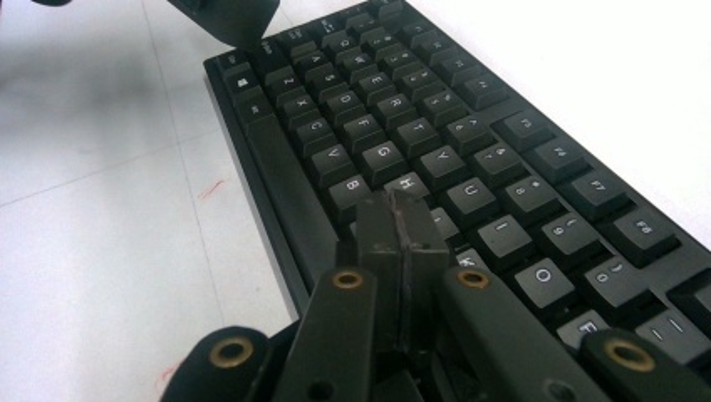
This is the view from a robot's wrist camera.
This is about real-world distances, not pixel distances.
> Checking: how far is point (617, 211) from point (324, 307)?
Straight line: 117 millimetres.
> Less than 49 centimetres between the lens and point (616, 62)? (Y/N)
Y
